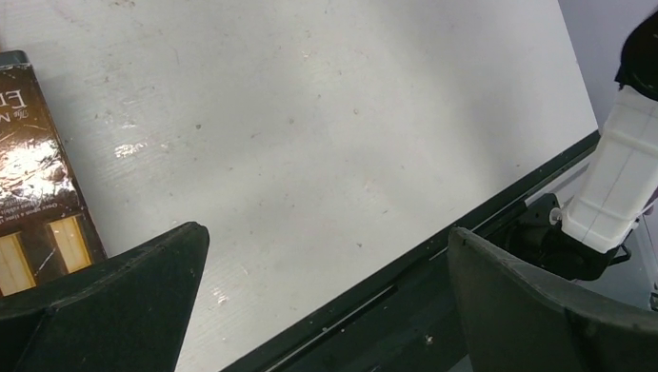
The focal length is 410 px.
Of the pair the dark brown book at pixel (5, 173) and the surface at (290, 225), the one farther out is the surface at (290, 225).
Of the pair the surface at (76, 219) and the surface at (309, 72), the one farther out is the surface at (309, 72).
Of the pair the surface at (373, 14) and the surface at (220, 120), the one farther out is the surface at (373, 14).
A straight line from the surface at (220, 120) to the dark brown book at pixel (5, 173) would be 183 mm long.
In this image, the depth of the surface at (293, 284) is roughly 431 mm.
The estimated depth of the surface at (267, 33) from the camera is 429 mm.
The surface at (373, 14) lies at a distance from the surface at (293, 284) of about 321 mm.
